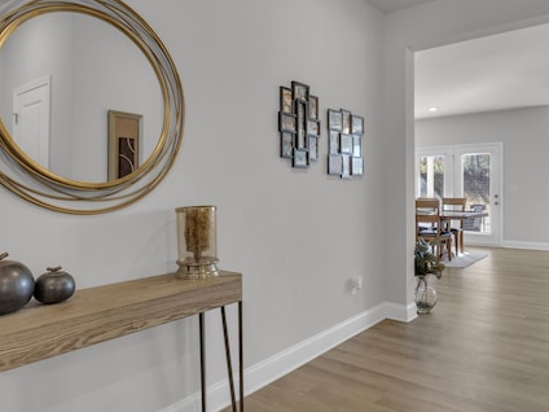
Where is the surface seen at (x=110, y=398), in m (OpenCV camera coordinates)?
(-0.69, 0.81, 1.82)

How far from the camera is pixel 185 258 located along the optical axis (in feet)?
6.38

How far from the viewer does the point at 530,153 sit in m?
7.50

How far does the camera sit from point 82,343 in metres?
1.38

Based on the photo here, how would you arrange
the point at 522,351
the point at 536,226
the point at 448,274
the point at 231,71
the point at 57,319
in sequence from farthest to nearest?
the point at 536,226 → the point at 448,274 → the point at 522,351 → the point at 231,71 → the point at 57,319

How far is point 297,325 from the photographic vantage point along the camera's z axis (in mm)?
2769

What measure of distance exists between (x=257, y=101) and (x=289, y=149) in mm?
384

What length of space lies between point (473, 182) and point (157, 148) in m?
7.92

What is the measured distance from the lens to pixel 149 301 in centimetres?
157

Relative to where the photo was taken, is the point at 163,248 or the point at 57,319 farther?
the point at 163,248

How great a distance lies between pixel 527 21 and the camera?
9.59ft

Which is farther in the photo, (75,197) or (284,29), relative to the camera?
(284,29)

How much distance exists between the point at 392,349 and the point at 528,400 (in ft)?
3.15

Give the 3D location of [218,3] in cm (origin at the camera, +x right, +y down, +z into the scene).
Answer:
(-30, -109, 223)

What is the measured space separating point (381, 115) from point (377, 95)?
7.3 inches

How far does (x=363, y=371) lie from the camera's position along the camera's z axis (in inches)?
104

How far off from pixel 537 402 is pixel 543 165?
21.8 ft

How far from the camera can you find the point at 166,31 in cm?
200

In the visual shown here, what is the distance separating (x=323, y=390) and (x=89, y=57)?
2088 millimetres

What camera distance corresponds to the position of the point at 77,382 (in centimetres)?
171

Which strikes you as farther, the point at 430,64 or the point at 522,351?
the point at 430,64

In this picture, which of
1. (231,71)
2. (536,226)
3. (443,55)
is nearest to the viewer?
(231,71)

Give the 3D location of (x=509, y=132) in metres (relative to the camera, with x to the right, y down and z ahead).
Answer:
(4.65, -1.45, 7.77)
